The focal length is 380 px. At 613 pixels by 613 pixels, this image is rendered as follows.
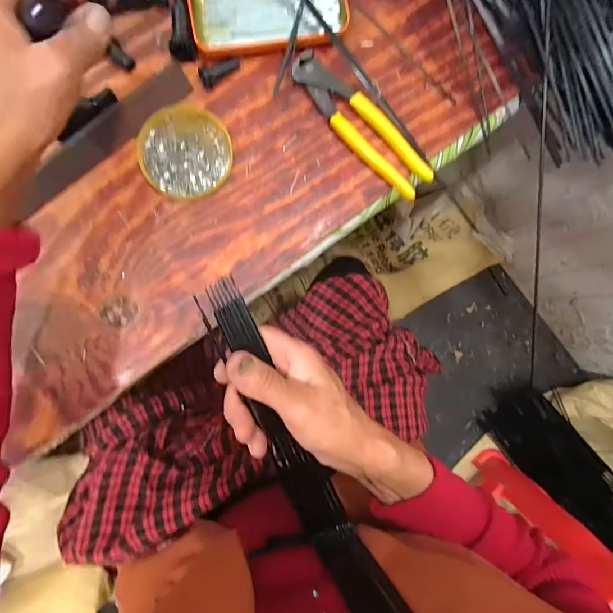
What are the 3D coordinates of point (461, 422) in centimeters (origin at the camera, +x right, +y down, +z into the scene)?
(46.0, 34.7, 112.9)

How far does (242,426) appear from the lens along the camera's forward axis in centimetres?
26.7

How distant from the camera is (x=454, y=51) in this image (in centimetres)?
38.0

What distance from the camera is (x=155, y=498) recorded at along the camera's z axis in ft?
1.521

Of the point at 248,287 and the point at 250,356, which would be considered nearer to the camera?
the point at 250,356

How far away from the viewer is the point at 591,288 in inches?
35.77

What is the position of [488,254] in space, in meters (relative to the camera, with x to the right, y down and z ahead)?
(0.525, -0.152, 1.108)

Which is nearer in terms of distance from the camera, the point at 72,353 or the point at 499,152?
the point at 72,353

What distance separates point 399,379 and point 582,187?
570 millimetres

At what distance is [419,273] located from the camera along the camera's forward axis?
1.092 meters

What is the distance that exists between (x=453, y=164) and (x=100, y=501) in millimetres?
1047

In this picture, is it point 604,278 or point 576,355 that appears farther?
point 576,355

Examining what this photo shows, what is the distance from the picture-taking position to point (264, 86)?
36.7cm

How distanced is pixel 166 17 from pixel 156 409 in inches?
18.06

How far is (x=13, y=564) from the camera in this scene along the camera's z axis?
81.1 centimetres

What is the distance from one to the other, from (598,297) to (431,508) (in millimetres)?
863

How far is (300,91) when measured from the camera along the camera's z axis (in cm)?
36.7

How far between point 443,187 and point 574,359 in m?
0.646

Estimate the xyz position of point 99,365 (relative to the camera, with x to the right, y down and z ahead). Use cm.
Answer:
(-18.8, 5.3, 34.3)

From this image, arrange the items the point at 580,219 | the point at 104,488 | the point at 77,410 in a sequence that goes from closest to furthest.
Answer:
the point at 77,410, the point at 104,488, the point at 580,219

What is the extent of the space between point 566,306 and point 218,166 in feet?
3.422

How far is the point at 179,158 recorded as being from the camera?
354mm

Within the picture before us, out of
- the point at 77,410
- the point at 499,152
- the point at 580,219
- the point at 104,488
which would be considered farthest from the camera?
the point at 499,152
